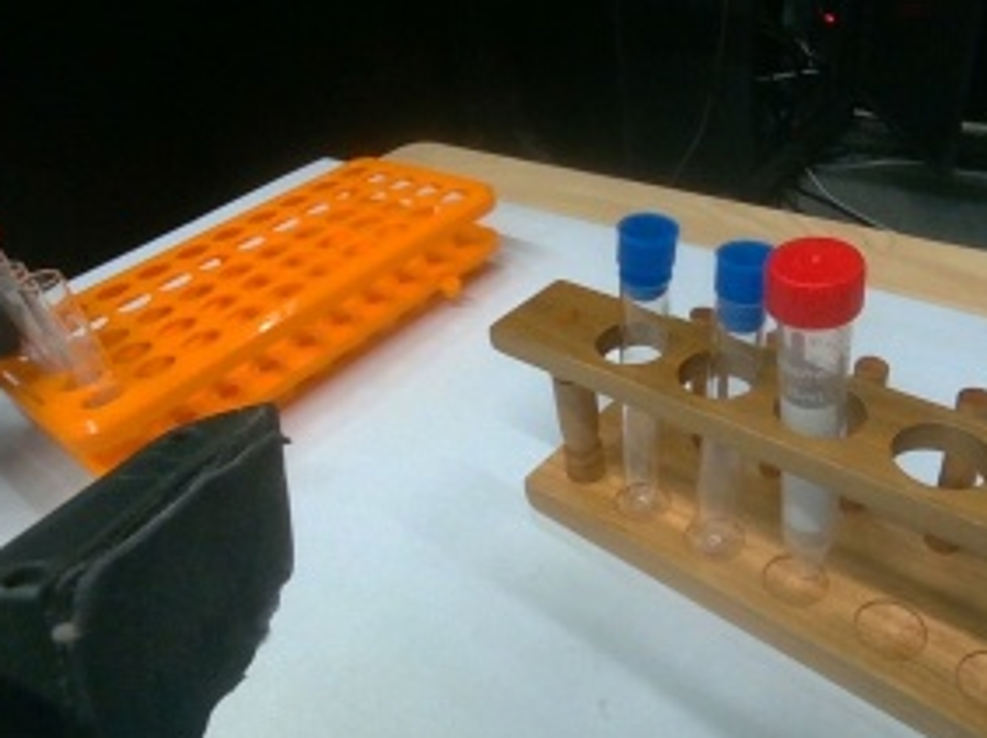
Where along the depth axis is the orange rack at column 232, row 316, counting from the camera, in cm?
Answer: Around 34.8 centimeters
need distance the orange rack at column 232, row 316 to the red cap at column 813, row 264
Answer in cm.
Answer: Around 28.1 centimeters
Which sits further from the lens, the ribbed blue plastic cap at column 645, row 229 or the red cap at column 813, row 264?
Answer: The ribbed blue plastic cap
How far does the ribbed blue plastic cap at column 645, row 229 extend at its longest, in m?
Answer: Around 0.022 meters
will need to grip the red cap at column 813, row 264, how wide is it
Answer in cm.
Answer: Around 1.9 centimeters
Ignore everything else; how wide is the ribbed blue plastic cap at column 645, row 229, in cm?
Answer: Around 1.4 centimeters
